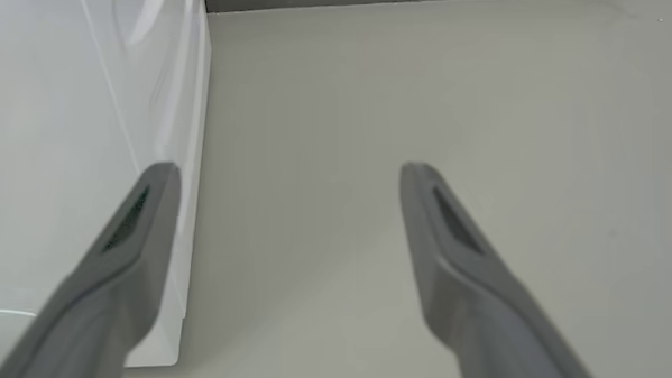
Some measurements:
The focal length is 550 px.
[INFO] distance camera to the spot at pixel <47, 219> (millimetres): 298
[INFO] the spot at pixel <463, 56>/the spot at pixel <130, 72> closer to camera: spot at pixel <130, 72>
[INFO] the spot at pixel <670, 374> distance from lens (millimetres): 510
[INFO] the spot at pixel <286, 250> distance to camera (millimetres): 578
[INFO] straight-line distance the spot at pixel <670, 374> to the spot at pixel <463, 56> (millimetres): 463
